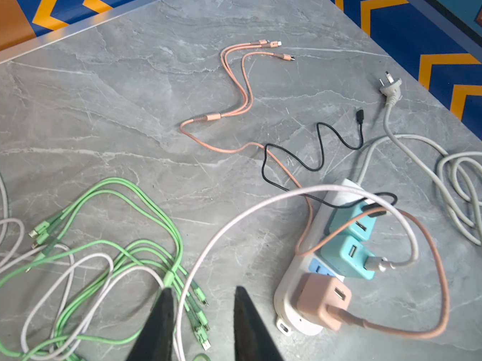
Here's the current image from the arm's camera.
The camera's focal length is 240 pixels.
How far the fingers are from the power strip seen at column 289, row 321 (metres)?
0.218
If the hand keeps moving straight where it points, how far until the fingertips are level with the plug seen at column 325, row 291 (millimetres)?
89
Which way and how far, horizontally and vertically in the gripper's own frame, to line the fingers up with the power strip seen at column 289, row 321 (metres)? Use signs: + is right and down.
0.091, 0.172
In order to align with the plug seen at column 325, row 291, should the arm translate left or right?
right
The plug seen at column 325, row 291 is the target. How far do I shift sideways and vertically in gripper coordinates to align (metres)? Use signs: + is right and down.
0.114, 0.117
